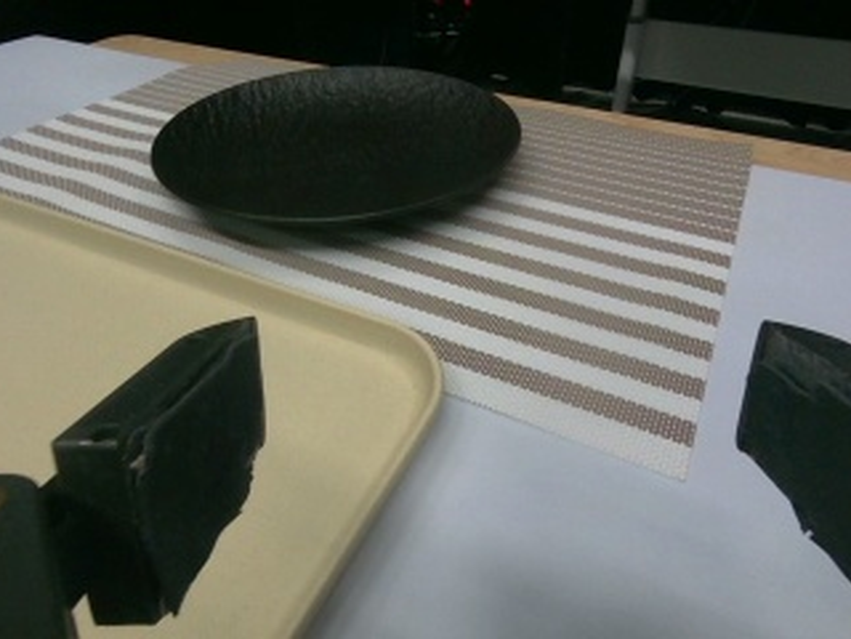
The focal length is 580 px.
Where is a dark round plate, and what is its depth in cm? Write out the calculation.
Position in the image: (344, 142)
Edges: (155, 145), (517, 145)
Span in the image = 517 − 155 = 362 px
Actual span ≈ 20.1 cm
Depth = focal length × actual span ÷ span in the image = 580 × 20.1 ÷ 362 = 32.2 cm
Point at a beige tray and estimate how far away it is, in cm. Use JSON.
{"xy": [35, 302], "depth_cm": 24.8}
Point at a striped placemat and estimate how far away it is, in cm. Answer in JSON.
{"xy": [554, 286], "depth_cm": 25.9}
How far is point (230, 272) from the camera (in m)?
0.244
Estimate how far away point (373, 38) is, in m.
1.472
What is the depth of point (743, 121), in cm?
186.7
